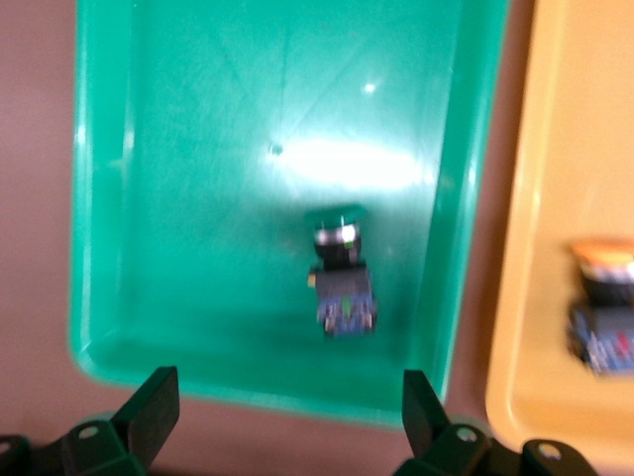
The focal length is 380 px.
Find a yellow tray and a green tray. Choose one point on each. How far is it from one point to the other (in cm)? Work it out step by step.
Yellow tray: pixel (573, 188), depth ≈ 23.9 cm
Green tray: pixel (232, 118), depth ≈ 25.3 cm
Gap across the image ≈ 22.3 cm
Depth gap = 25.3 - 23.9 = 1.4 cm
Distance = √(gap across the image² + depth gap²) = √(22.3² + 1.4²) = 22.3 cm
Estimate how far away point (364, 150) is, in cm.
24.8
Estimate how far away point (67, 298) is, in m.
0.28
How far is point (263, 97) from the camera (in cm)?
25.0
